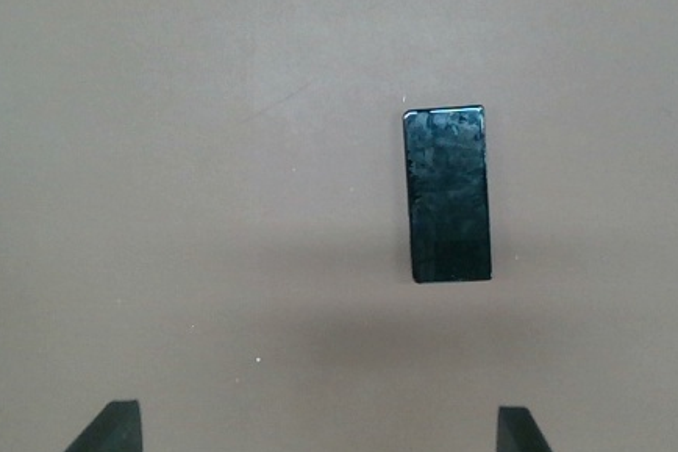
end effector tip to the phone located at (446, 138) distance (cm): 39
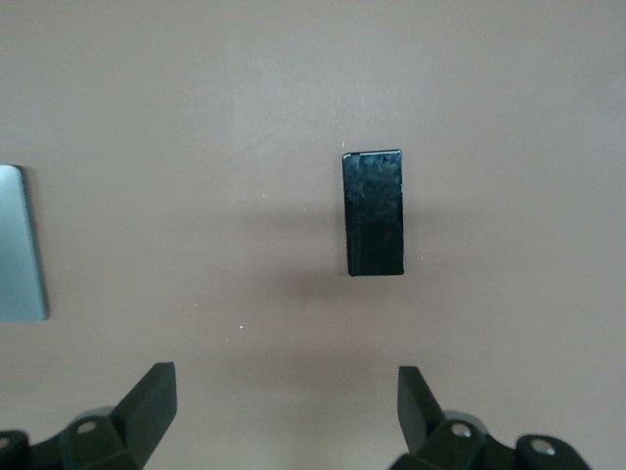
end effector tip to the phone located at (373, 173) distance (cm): 33
